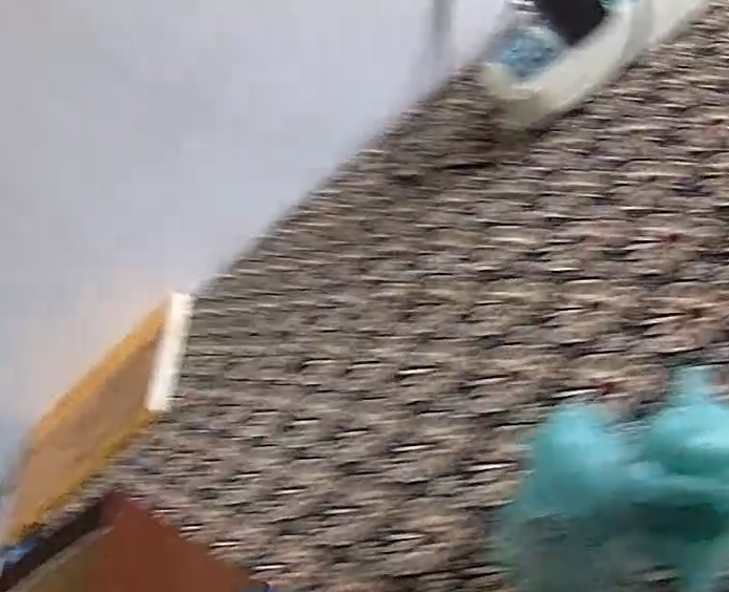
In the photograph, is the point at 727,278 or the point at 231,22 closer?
the point at 727,278

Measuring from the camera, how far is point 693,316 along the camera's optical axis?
11.77 inches

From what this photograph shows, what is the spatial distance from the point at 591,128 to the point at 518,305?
14.0 centimetres

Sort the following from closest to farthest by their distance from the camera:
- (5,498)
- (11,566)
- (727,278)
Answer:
(727,278)
(11,566)
(5,498)

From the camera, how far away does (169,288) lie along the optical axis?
2.523 feet

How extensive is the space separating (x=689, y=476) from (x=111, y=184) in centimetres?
62.1

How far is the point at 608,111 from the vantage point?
0.452 m

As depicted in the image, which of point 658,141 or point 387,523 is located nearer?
point 387,523

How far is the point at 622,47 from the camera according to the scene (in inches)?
17.86

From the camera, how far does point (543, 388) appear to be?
13.13 inches

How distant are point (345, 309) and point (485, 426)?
196 mm

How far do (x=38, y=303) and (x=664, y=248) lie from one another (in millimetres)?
639

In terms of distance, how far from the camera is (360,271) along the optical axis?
1.770ft

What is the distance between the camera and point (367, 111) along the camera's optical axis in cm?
69.3

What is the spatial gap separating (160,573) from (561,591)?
0.154 meters

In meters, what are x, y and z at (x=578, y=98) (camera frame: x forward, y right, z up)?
(0.477, 0.134, 0.129)

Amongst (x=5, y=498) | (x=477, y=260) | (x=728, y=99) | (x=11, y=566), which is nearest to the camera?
(x=11, y=566)

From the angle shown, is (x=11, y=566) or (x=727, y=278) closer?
(x=727, y=278)

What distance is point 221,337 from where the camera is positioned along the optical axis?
0.638 metres

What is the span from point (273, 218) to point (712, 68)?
44.2 centimetres

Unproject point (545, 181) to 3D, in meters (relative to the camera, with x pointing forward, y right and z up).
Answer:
(0.450, 0.105, 0.069)

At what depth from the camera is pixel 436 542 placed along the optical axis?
315mm

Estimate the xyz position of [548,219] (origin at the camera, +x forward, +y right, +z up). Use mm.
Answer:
(421, 100, 43)
